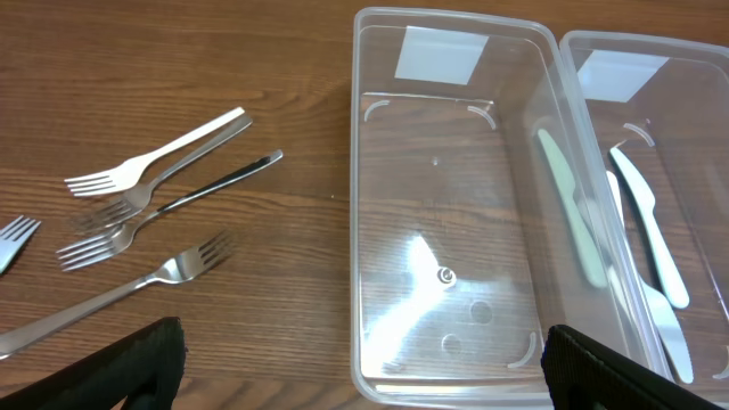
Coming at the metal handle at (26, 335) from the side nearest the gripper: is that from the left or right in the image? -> right
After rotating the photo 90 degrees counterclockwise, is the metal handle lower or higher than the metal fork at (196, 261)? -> lower
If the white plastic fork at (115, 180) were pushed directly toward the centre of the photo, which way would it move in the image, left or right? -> right
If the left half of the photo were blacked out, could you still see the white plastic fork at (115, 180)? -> no
